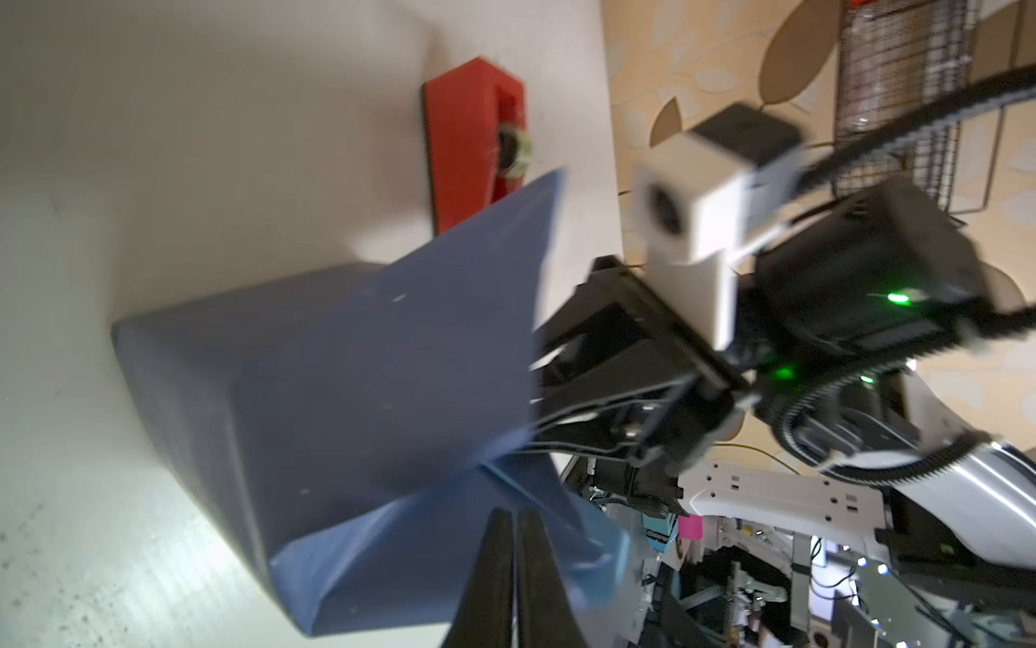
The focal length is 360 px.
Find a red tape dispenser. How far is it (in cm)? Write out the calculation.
Pixel: (471, 140)
Edges: (426, 148), (528, 139)
Apparent size = √((528 - 426)² + (148 - 139)²) = 102 px
True size ≈ 8.3 cm
Distance from the camera = focal length · true size / apparent size = 360 · 8.3 / 102 = 29.3 cm
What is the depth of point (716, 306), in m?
0.149
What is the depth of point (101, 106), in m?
0.157
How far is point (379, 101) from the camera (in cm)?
26.6
